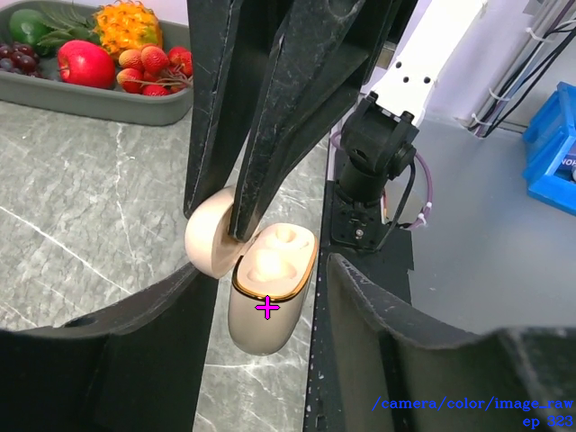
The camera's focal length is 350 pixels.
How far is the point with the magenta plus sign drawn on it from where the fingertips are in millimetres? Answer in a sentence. Distance is 49 mm.
